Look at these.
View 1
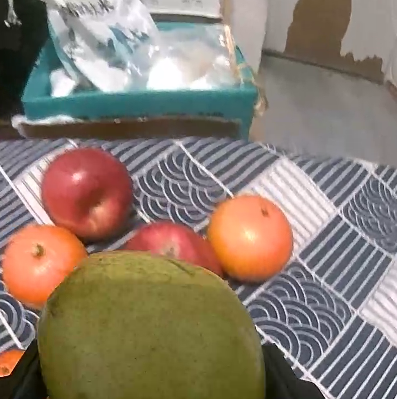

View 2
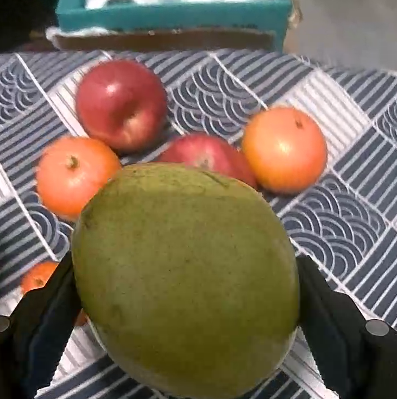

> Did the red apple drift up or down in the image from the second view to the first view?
down
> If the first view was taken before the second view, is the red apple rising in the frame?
yes
